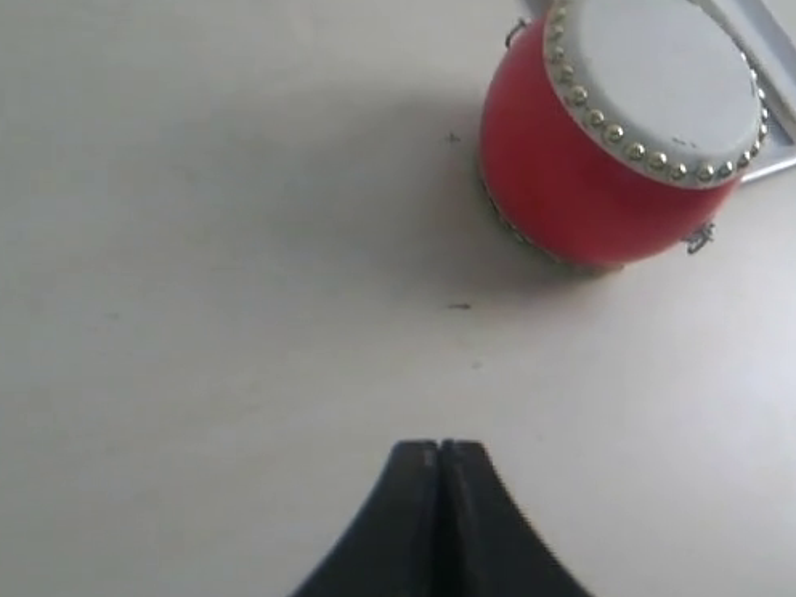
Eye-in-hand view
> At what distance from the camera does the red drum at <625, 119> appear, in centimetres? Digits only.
35
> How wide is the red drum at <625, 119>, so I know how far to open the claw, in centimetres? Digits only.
13
